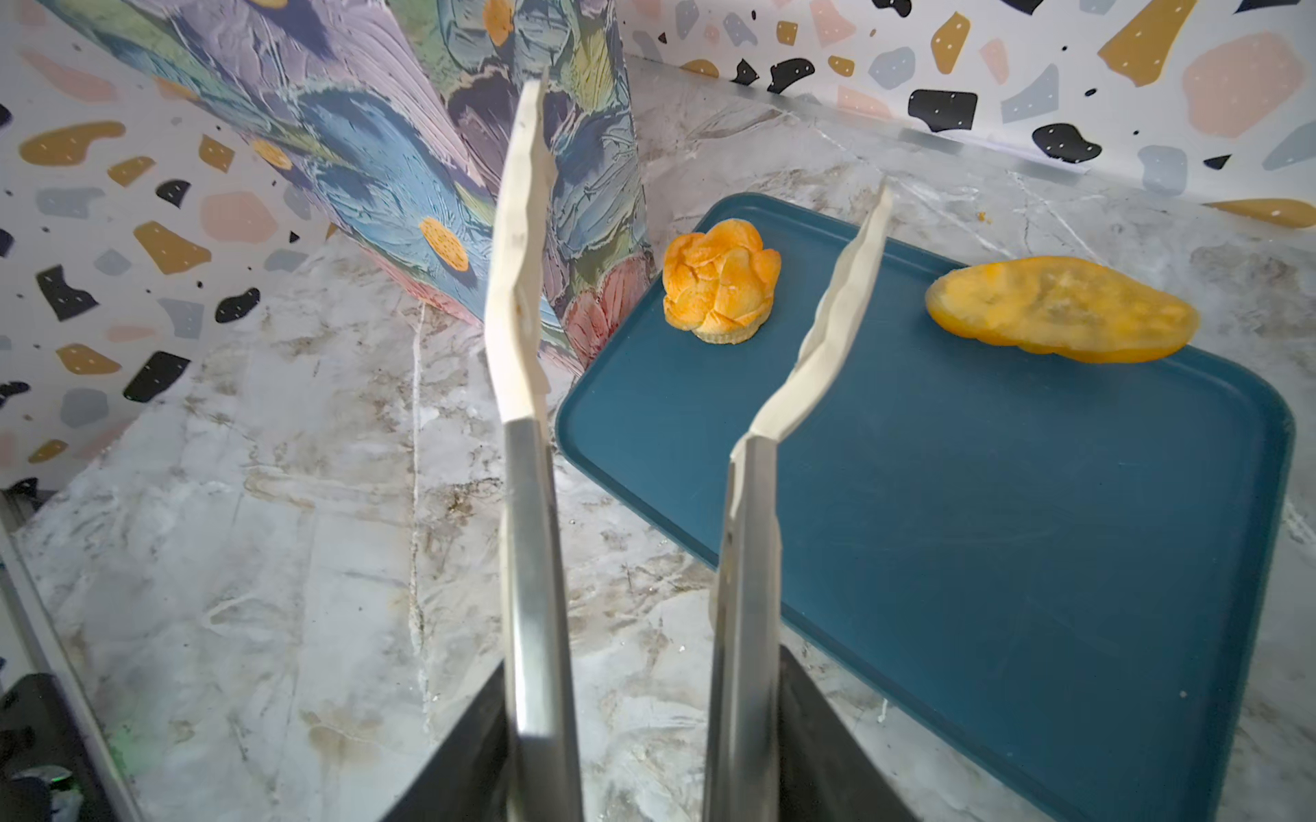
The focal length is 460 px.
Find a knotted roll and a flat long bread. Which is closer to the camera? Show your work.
Knotted roll: pixel (720, 281), depth: about 31.2 cm
Flat long bread: pixel (1061, 309), depth: about 27.7 cm
Comparison: 27.7 < 31.2
Answer: flat long bread
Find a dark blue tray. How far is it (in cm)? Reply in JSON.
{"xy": [998, 533], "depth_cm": 26.4}
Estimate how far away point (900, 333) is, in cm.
32.8
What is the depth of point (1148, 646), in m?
0.234
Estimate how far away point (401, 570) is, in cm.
32.2
